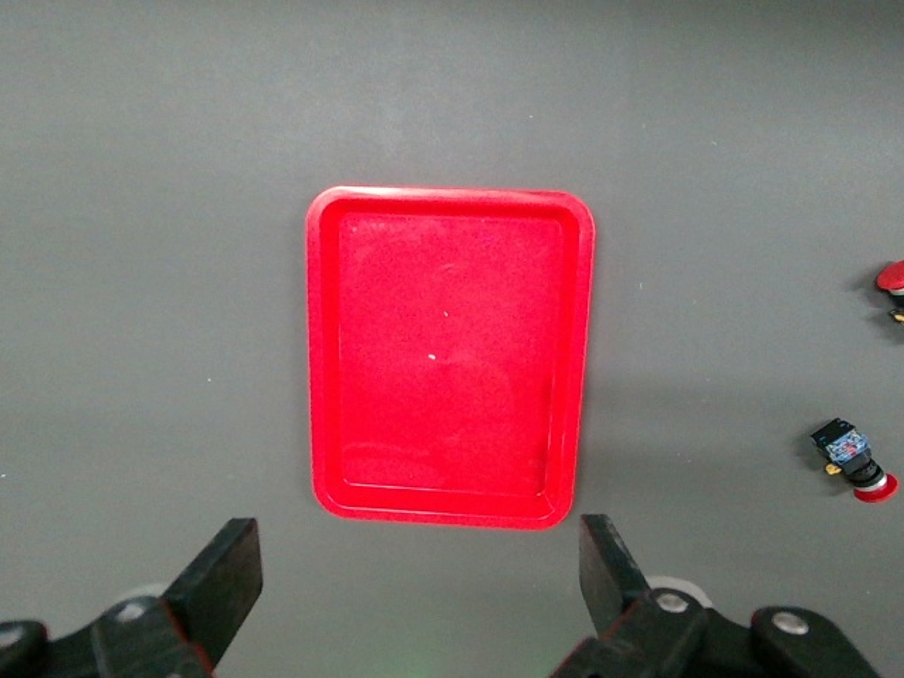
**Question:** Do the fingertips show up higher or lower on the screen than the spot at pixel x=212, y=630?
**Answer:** higher

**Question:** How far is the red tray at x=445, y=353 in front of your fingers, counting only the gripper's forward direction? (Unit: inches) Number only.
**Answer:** 15.3

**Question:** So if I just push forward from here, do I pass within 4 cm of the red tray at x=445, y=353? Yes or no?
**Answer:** yes

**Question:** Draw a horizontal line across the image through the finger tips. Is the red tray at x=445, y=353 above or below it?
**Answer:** above

